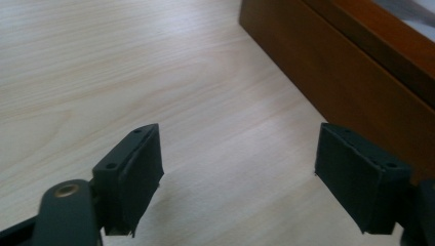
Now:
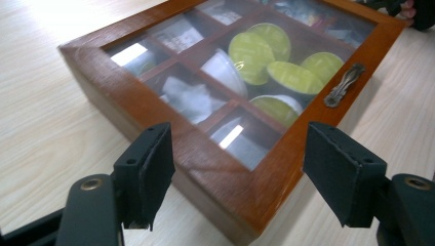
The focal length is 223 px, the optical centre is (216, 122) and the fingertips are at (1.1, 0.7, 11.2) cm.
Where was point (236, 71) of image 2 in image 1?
out of view
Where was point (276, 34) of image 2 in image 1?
out of view
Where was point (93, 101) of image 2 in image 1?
[246, 25]
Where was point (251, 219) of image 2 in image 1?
out of view
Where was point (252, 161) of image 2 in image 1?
out of view
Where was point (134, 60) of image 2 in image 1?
out of view
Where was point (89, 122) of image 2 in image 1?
[241, 45]
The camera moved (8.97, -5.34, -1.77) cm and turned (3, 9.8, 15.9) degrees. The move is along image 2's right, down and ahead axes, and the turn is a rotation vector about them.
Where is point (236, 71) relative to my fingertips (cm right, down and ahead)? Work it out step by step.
Same point in image 1: out of view, so can't triangulate
Estimated depth ≈ 18.7 cm
Right of the camera = (x - centre x) × depth / focal length = (236 - 216) × 18.7 / 223 = 1.7 cm
Down from the camera = (y - centre y) × depth / focal length = (71 - 122) × 18.7 / 223 = -4.3 cm
Offset = (right, down, depth) - fingertips = (1.7, -4.3, 18.7) - (1.1, 0.7, 11.2) = (0.6, -5.0, 7.5) cm
Is that point where the fingertips would close? no
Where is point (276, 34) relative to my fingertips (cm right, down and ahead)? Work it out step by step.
Same point in image 1: out of view, so can't triangulate
Estimated depth ≈ 22.4 cm
Right of the camera = (x - centre x) × depth / focal length = (276 - 216) × 22.4 / 223 = 6.0 cm
Down from the camera = (y - centre y) × depth / focal length = (34 - 122) × 22.4 / 223 = -8.8 cm
Offset = (right, down, depth) - fingertips = (6.0, -8.8, 22.4) - (1.1, 0.7, 11.2) = (4.9, -9.5, 11.2) cm
Is that point where the fingertips would close? no
